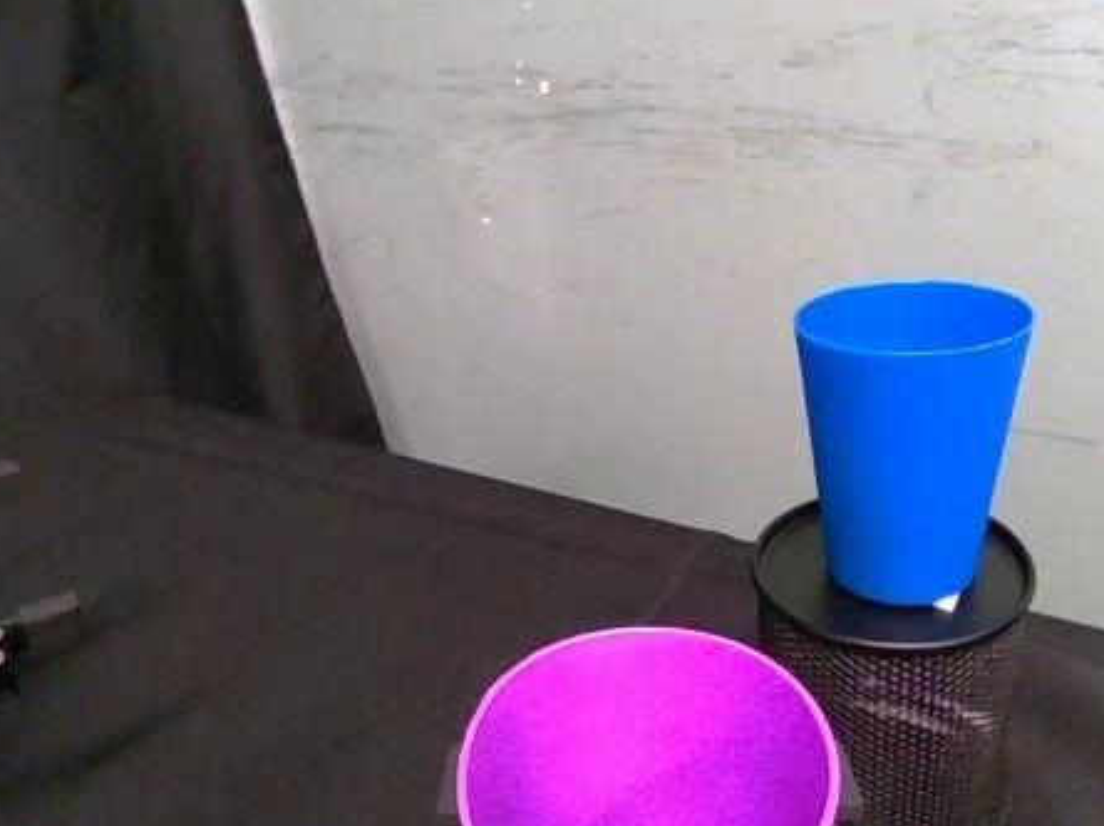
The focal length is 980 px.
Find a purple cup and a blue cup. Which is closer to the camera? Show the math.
Purple cup: pixel (651, 772), depth ≈ 16.6 cm
Blue cup: pixel (909, 363), depth ≈ 24.4 cm
Depths: 16.6 < 24.4
Closer: purple cup
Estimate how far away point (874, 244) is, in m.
0.672
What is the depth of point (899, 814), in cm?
30.2
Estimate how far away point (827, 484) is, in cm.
28.5
